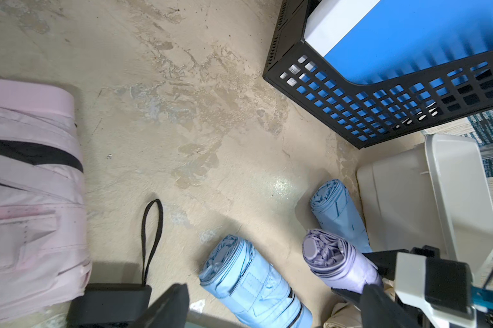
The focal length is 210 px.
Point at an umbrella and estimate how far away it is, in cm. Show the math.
Location: (338, 261)
Edges: (323, 282), (354, 247)
Apparent span = sqrt((354 - 323)**2 + (282 - 247)**2) = 47 px
Actual span ~ 4.7 cm
Depth = focal length * actual span / apparent span = 210 * 4.7 / 47 = 21.0 cm
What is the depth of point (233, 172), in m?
0.280
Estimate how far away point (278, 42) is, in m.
0.336
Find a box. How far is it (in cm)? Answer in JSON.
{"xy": [457, 193], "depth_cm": 48.4}
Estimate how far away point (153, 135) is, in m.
0.233
